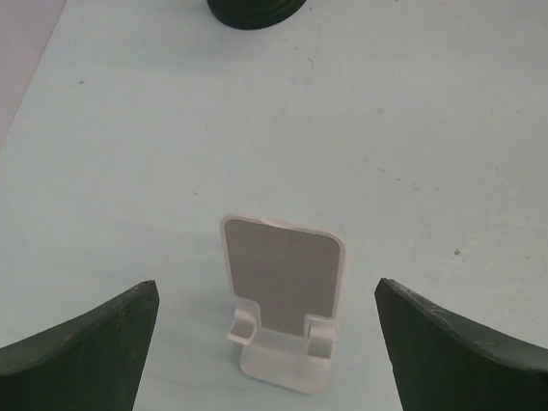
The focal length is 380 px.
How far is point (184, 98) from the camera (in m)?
0.363
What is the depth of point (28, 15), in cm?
39.2
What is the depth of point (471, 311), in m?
0.265
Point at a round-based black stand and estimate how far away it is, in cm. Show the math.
Pixel: (246, 14)
Edge pixels: (214, 14), (291, 14)
Size in pixels = 291 - 214 = 77 px
True size ~ 7.7 cm
Depth = focal length * true size / size in pixels = 380 * 7.7 / 77 = 38.0 cm
